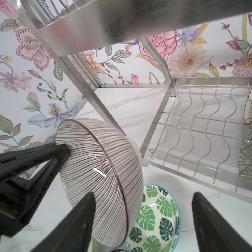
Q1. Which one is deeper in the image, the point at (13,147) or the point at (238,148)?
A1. The point at (13,147).

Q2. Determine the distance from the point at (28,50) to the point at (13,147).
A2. Roughly 0.379 m.

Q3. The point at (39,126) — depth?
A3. Roughly 0.702 m.

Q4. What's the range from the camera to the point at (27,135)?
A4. Roughly 0.676 m.

